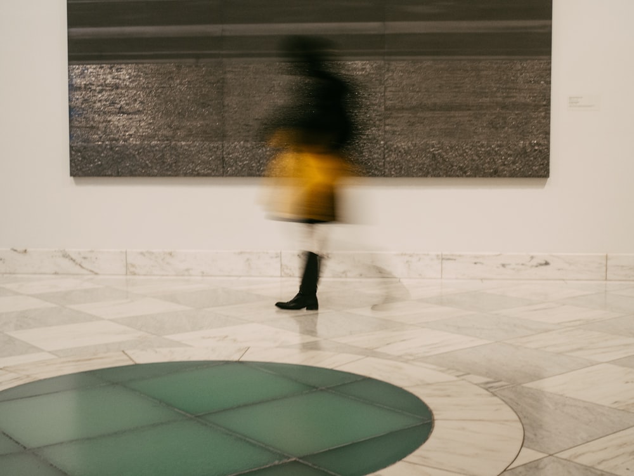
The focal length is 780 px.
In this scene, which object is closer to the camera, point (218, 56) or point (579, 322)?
point (579, 322)

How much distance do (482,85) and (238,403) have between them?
484cm

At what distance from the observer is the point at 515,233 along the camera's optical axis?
7270 millimetres

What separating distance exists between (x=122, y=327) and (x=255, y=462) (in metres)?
2.65

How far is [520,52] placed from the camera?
282 inches

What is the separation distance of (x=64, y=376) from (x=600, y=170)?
5319mm

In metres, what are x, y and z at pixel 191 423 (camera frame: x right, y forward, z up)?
(-0.48, 3.00, -0.71)

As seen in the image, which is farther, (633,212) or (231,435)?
(633,212)

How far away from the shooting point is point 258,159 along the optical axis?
7.37 m

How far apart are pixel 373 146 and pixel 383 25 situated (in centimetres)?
112

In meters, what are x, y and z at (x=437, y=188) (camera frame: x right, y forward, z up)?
(1.12, 7.29, 0.46)

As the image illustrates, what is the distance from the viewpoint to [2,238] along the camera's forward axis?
7691mm

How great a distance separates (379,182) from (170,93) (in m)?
2.16

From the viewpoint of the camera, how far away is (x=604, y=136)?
716 centimetres

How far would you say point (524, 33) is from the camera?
714cm

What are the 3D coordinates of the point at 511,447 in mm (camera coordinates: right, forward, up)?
(683, 2748, -735)

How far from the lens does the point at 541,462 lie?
261cm

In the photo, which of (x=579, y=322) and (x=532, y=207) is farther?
(x=532, y=207)

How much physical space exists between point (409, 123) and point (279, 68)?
132 centimetres

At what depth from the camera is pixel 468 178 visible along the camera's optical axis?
7270 millimetres

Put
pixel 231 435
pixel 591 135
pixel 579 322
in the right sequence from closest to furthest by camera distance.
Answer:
1. pixel 231 435
2. pixel 579 322
3. pixel 591 135

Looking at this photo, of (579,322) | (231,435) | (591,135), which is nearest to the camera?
(231,435)

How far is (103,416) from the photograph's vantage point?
308 cm
